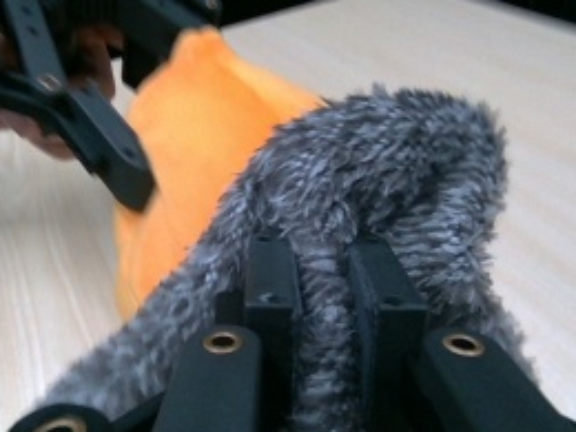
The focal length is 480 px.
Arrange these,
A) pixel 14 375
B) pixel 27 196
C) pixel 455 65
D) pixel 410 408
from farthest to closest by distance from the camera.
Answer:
pixel 455 65 > pixel 27 196 > pixel 14 375 > pixel 410 408

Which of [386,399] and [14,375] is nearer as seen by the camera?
[386,399]

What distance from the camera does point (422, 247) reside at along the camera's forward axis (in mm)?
89

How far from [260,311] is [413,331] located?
0.072ft

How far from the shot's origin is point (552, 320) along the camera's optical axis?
237 millimetres

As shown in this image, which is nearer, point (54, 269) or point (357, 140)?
point (357, 140)

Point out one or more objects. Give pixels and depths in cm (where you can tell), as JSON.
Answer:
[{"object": "cloth", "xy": [373, 184]}, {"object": "toy", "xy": [202, 142], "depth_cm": 12.7}]

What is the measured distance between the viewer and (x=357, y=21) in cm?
54.9

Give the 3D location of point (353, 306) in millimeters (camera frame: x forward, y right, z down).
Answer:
(82, 11, 15)

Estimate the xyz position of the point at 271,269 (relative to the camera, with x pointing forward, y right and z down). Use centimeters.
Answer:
(7.7, -0.3, 0.9)

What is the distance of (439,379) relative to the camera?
0.201ft

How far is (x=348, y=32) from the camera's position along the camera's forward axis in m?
0.525

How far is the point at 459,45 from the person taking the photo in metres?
0.486

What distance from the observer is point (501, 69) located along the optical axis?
0.440m

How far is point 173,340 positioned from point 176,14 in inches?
5.84

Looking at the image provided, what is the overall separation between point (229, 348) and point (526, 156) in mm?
330

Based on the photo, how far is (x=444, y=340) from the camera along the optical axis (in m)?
0.069

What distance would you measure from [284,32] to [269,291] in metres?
0.511
